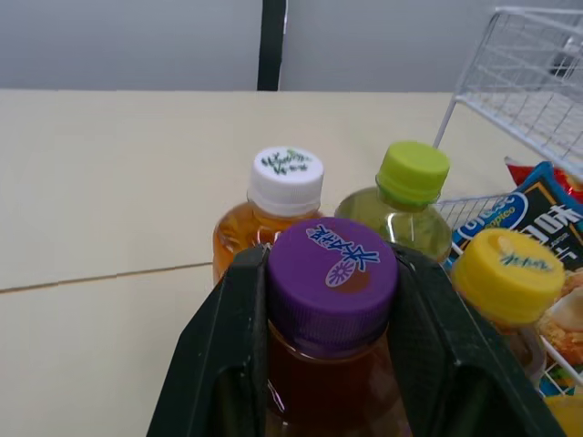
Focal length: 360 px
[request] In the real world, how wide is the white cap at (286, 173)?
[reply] About 1.1 inches
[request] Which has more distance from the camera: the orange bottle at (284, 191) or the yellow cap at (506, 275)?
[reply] The orange bottle
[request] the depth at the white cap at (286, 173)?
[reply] About 5.2 inches
